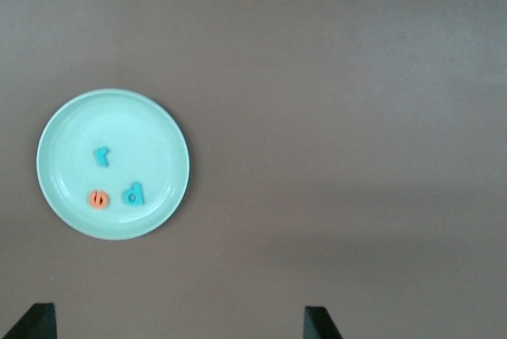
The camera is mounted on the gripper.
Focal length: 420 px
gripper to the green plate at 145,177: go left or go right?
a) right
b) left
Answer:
b
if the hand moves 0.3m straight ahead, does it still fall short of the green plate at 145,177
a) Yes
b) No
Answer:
a
